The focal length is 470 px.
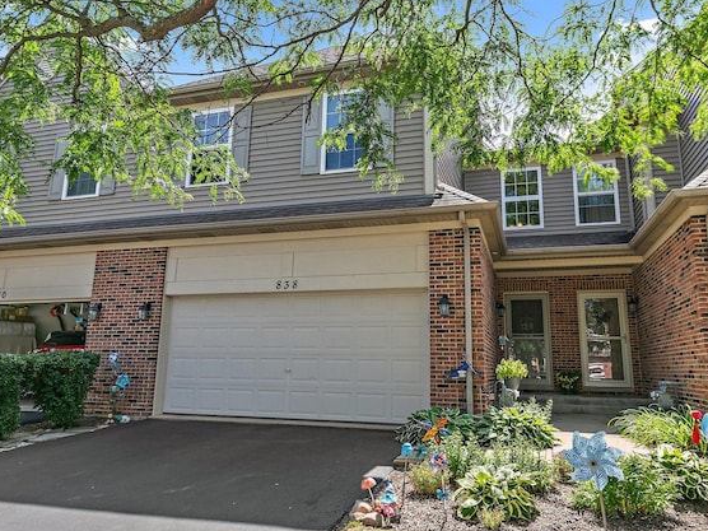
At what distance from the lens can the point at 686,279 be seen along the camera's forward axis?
6686 millimetres

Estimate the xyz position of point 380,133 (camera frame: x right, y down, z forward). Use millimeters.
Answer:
(319, -1612, 5725)

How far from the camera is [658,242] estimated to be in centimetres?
815

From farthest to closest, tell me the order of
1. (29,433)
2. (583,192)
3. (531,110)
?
(583,192), (29,433), (531,110)

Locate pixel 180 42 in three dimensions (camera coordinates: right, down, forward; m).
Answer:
(-2.25, -2.88, 6.12)

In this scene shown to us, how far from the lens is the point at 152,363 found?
8.56 meters

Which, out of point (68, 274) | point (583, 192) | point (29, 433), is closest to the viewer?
point (29, 433)

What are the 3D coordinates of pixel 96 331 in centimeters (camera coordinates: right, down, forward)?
(-489, 125, 904)

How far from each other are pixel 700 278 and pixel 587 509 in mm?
4222

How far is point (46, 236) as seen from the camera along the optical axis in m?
9.26

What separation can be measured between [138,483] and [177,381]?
3.90 meters

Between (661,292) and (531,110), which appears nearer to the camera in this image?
(531,110)

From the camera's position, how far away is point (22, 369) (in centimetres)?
697

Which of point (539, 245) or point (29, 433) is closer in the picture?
point (29, 433)

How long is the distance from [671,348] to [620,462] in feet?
16.1

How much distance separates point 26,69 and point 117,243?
362 centimetres

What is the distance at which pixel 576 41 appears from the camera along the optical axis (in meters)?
5.22

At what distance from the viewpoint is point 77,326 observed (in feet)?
41.6

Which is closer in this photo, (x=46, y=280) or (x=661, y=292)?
(x=661, y=292)

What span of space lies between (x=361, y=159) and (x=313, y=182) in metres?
3.12

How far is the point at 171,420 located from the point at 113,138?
474 centimetres

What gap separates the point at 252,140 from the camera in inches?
372

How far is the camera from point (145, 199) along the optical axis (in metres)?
9.76
